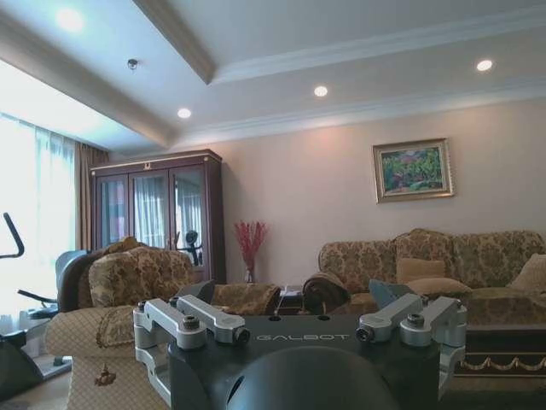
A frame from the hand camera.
Query: The spot at (x=95, y=202) is how far from the camera?
Result: Somewhere near 13.1 feet.
Query: The spot at (x=95, y=202) to the spot at (x=456, y=293), how far?
Result: Approximately 12.8 feet.
Query: Report the depth value at the spot at (x=289, y=79).
Result: Close to 10.4 feet.
Query: How far away does the spot at (x=456, y=293) sit from the point where this was shot?
Result: Roughly 8.3 feet from the viewpoint.
